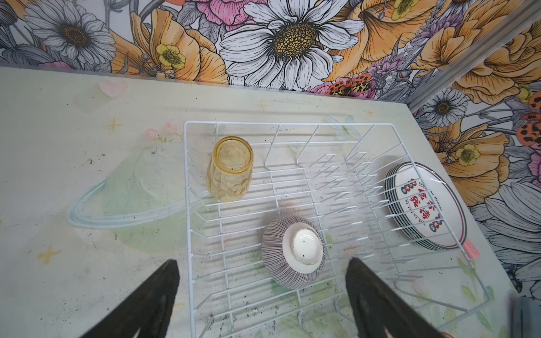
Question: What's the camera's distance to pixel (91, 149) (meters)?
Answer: 0.342

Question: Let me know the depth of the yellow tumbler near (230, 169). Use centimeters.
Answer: 27.6

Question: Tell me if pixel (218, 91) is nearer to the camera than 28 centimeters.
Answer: No.

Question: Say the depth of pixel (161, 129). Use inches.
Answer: 15.6

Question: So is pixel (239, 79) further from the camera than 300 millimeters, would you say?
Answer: Yes.

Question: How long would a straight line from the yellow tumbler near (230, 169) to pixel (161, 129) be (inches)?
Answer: 8.5

